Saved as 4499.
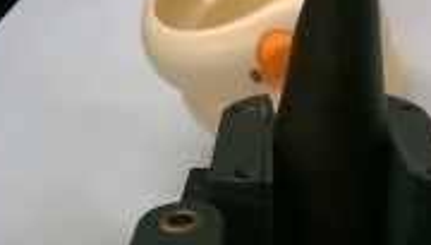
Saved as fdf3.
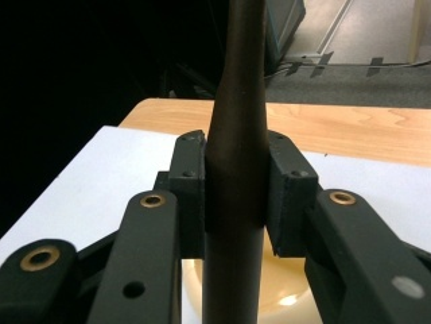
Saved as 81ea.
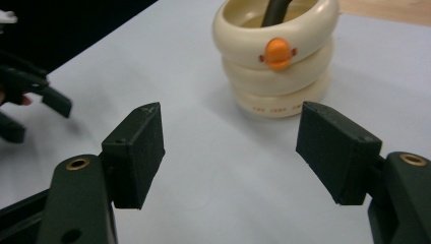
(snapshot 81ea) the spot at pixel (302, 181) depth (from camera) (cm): 18.3
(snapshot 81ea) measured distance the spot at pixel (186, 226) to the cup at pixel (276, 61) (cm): 15.2
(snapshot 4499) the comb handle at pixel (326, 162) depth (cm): 8.5
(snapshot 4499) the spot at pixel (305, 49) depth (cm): 8.8
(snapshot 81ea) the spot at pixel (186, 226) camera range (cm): 18.7
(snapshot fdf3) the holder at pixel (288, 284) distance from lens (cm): 24.4
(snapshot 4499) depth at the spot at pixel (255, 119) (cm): 10.1
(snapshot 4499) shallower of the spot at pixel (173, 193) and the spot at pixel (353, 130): spot at pixel (353, 130)
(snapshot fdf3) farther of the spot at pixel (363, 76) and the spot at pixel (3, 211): spot at pixel (363, 76)
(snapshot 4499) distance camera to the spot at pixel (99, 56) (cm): 43.4
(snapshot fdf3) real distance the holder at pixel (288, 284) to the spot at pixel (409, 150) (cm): 19.5
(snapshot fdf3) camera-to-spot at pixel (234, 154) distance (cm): 8.5
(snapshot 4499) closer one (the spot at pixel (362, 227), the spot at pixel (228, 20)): spot at pixel (362, 227)
